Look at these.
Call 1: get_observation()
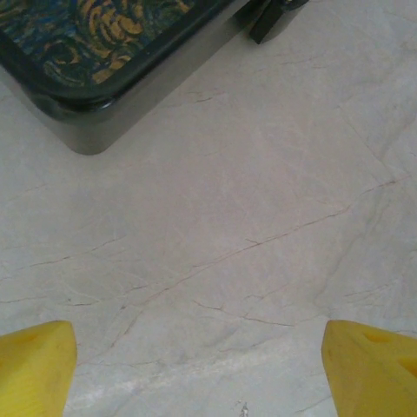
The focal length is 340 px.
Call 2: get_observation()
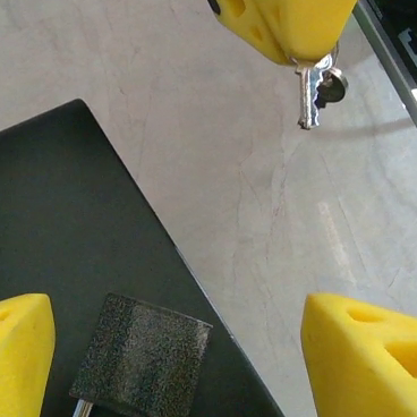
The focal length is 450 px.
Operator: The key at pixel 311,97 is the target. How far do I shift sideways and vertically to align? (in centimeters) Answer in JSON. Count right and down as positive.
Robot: {"right_cm": 3.9, "down_cm": -2.9}
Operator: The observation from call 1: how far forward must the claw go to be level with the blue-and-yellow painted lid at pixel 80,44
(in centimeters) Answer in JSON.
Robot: {"answer_cm": 1.7}
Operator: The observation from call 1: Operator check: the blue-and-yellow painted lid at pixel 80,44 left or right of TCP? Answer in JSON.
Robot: {"answer": "left"}
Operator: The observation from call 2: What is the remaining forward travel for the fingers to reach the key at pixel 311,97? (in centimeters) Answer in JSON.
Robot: {"answer_cm": 5.4}
